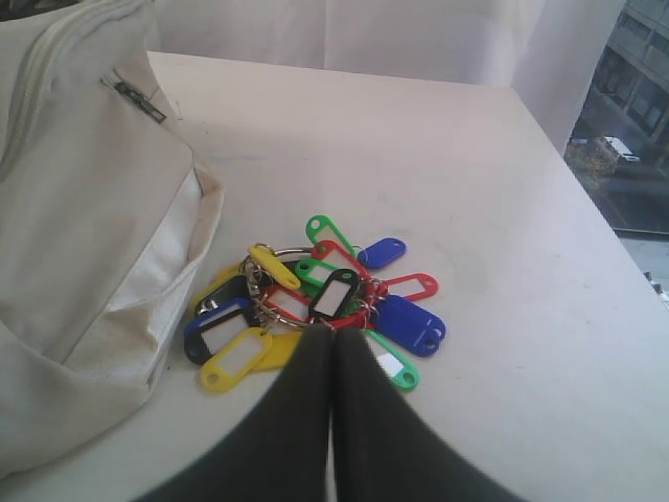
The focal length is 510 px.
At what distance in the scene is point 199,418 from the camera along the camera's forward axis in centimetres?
27.5

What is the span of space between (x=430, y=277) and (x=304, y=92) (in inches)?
13.30

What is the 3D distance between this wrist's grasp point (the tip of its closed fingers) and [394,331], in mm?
214

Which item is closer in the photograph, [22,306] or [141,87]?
[22,306]

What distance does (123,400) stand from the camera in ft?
0.87

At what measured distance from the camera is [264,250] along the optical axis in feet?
1.10

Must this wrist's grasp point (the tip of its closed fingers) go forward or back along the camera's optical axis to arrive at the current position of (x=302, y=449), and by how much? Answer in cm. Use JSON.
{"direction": "back", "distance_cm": 5.0}

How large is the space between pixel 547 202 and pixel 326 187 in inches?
8.06

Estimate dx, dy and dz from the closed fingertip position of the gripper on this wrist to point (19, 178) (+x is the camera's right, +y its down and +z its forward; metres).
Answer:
(-0.137, -0.055, 0.107)

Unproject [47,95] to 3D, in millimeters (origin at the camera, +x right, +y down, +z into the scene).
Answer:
(-113, -53, 205)

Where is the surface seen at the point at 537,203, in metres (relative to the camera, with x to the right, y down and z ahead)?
(0.188, -0.025, 0.476)

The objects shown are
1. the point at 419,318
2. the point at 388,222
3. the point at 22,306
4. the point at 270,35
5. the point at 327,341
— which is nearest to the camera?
the point at 327,341

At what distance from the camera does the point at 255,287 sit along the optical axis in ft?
1.08

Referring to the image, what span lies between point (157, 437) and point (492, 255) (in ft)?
0.90

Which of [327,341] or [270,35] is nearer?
[327,341]

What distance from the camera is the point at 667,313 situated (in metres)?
0.37

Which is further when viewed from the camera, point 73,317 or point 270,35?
point 270,35

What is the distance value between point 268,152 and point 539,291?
277 mm

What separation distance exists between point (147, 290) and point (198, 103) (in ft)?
1.08

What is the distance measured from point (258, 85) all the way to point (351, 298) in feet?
1.30

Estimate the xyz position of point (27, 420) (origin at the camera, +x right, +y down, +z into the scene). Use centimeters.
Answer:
(-13.2, 8.3, 22.5)

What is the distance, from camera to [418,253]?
15.86 inches

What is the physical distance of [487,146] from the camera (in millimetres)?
557

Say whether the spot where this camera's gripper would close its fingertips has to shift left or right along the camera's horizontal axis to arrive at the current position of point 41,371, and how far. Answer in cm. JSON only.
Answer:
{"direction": "left", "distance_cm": 12.5}

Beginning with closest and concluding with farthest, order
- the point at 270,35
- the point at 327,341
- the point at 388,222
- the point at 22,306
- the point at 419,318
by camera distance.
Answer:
the point at 327,341
the point at 22,306
the point at 419,318
the point at 388,222
the point at 270,35

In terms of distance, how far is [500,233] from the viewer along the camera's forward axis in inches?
17.07

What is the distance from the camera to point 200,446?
264 millimetres
